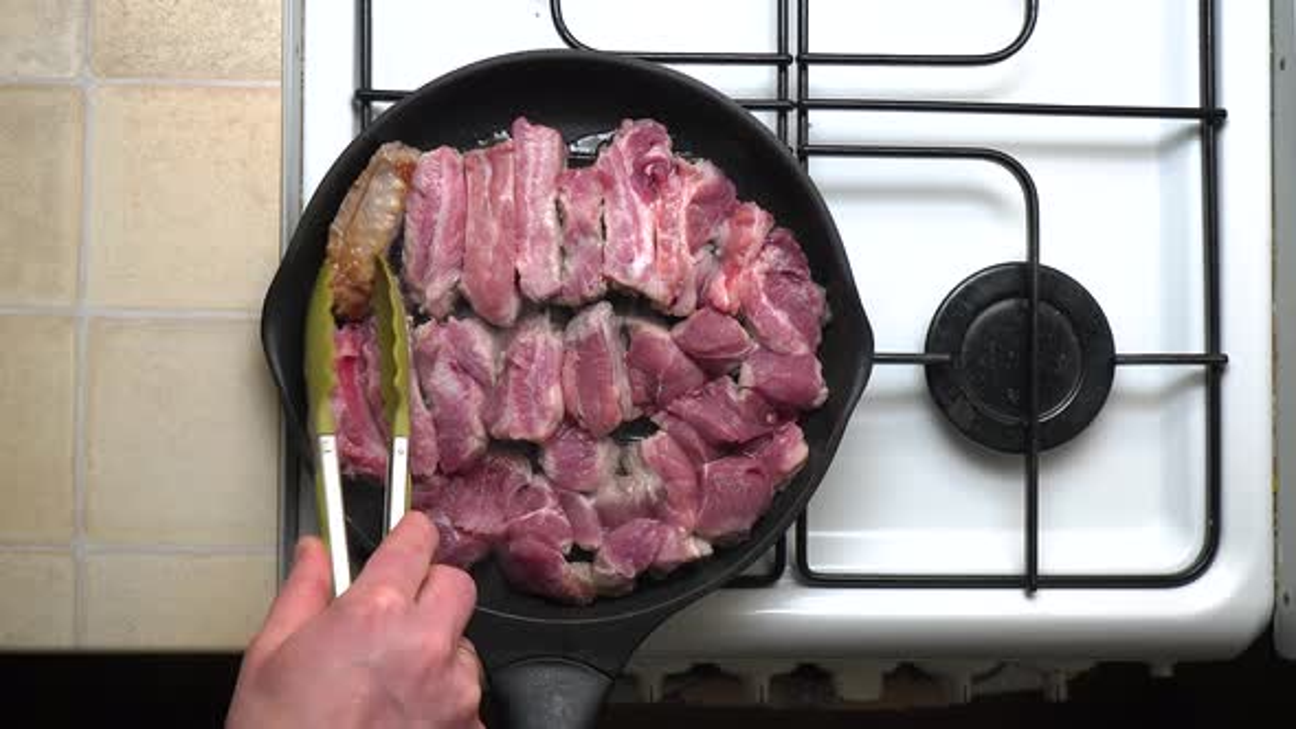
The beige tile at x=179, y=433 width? 10.0 centimetres
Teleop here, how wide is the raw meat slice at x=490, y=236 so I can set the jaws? 2.6 centimetres
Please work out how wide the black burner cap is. 9.7 centimetres
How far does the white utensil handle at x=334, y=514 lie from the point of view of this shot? 70.5 centimetres
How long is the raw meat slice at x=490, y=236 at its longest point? 8.8 centimetres
